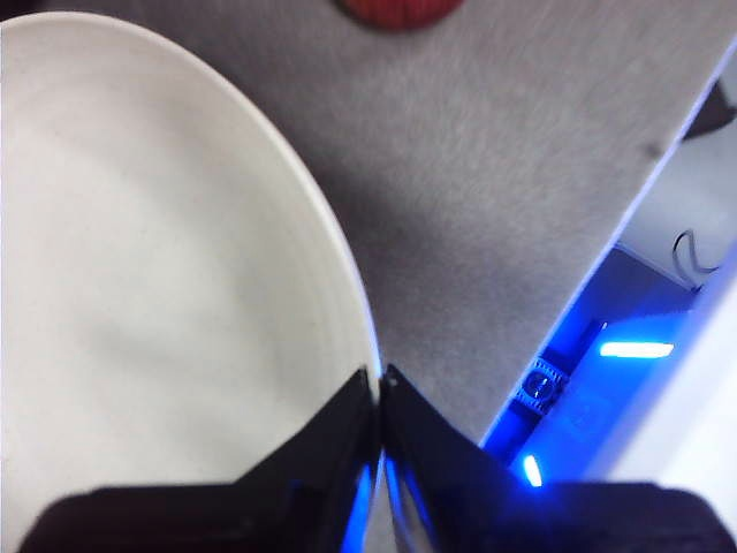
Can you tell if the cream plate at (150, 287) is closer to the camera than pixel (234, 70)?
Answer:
yes
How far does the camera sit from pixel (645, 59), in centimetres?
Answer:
23.8 centimetres
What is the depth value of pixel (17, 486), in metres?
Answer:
0.202 metres
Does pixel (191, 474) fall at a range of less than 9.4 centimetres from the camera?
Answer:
no
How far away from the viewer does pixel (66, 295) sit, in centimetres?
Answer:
18.9 centimetres
